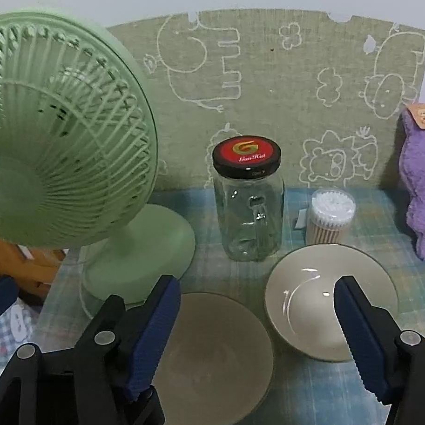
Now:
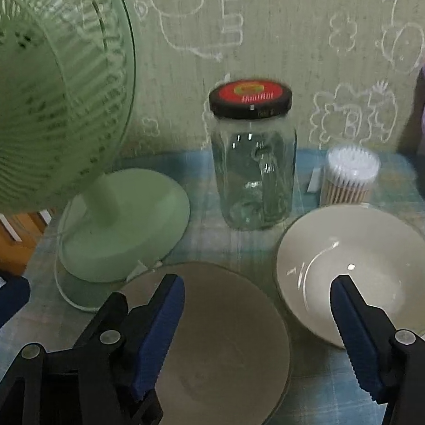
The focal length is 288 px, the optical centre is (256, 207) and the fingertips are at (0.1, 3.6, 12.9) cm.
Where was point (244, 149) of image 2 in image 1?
[241, 199]
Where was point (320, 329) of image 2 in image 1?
[300, 344]
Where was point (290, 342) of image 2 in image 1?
[274, 352]
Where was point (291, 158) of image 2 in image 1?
[280, 204]
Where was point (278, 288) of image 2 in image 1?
[266, 311]
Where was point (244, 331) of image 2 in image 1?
[240, 343]
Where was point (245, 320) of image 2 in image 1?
[241, 334]
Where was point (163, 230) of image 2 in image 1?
[173, 260]
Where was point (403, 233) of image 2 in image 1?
[371, 269]
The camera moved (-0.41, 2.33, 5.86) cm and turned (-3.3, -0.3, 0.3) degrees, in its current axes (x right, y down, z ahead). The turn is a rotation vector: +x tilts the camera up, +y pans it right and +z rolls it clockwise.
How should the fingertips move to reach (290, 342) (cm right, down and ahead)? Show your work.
Same point in image 1: (274, 352)
Lens distortion: too large to triangulate
Estimated depth ≈ 14.8 cm
Right of the camera ≈ 1.9 cm
Down from the camera ≈ 7.6 cm
Offset = (right, down, depth) - fingertips = (1.9, 7.6, 14.8) - (0.1, 3.6, 12.9) = (1.8, 4.0, 1.9) cm
Is that point where the fingertips would close? no
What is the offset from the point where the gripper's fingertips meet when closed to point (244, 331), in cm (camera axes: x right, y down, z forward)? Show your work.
Same point in image 1: (240, 343)
Lens distortion: too large to triangulate
Estimated depth ≈ 16.9 cm
Right of the camera ≈ -0.8 cm
Down from the camera ≈ 7.8 cm
Offset = (right, down, depth) - fingertips = (-0.8, 7.8, 16.9) - (0.1, 3.6, 12.9) = (-0.9, 4.2, 4.0) cm
Is that point where the fingertips would close? no
